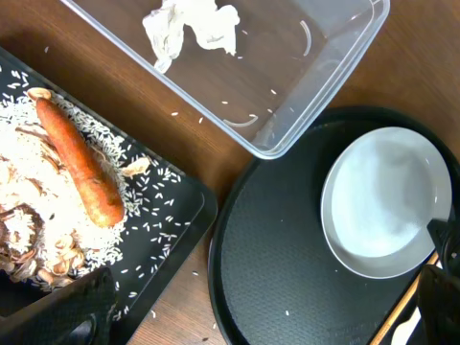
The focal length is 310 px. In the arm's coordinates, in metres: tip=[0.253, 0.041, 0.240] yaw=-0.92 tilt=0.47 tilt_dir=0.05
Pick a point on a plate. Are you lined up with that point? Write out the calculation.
Plate: pixel (386, 193)
Spot straight below the gripper: (204, 189)
Error right in the picture ≈ 0.228 m
Error up in the picture ≈ -0.010 m
Picture right, in the arm's axes = (cos(yaw), sin(yaw)) = (cos(-0.92), sin(-0.92)) = (0.606, -0.796)
Picture up, in the arm's axes = (-sin(yaw), cos(yaw)) = (0.796, 0.606)
Move = error right × picture right + error up × picture up = 0.228 × (0.606, -0.796) + (-0.010) × (0.796, 0.606) = (0.130, -0.188) m
Goal = tip + move = (0.253, 0.041) + (0.130, -0.188) = (0.383, -0.147) m
Length of the move = √(0.130² + (-0.188)²) = 0.229 m
Lined up (within 0.02 m)? 0.229 ≥ 0.02, so no
